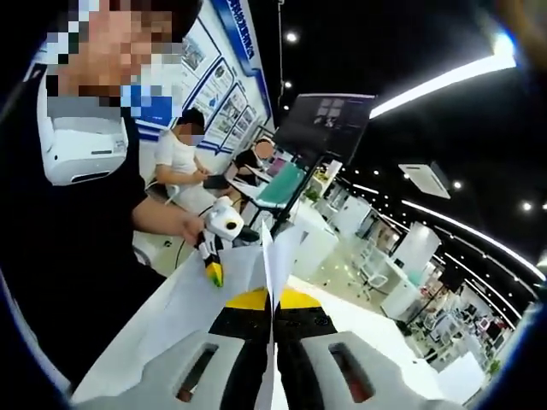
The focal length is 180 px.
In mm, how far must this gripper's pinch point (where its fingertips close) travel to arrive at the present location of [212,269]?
244

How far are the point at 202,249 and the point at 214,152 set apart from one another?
10.817 feet

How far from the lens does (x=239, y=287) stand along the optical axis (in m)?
0.304

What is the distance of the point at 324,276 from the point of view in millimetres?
3017

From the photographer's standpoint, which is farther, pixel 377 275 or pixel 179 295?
pixel 377 275

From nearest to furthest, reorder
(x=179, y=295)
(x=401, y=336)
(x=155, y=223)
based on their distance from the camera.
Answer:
(x=179, y=295) < (x=155, y=223) < (x=401, y=336)

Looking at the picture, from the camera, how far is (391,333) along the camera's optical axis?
0.628 meters

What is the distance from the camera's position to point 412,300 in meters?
2.395

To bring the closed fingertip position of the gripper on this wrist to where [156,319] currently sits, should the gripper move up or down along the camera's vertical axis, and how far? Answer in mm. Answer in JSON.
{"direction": "down", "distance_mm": 163}

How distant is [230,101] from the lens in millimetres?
2475

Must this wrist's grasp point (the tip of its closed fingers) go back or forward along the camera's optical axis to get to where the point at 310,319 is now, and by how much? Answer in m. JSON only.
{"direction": "back", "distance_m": 0.059}

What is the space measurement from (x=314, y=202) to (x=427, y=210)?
3.374m

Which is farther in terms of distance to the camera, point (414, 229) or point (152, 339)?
point (414, 229)

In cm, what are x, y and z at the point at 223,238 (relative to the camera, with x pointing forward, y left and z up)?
(41.3, 11.6, -7.4)

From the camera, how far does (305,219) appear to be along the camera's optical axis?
212.0 cm

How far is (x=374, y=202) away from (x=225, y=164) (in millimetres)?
5298

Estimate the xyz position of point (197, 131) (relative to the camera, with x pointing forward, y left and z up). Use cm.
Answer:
(127.1, 60.8, 61.1)

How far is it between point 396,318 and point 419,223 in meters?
3.599

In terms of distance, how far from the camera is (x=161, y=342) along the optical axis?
20.9cm

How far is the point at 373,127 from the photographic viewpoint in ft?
9.409

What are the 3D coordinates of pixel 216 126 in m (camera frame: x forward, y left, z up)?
(2.675, 0.926, 1.342)

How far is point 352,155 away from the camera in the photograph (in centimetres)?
66.8

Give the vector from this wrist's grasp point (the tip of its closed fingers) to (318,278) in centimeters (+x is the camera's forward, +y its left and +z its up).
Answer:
(269.4, -76.6, -115.5)

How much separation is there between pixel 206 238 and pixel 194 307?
0.167 m

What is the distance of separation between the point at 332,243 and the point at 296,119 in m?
1.559

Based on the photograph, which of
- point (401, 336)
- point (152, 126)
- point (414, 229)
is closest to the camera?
point (401, 336)

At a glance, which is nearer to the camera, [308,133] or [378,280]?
[308,133]
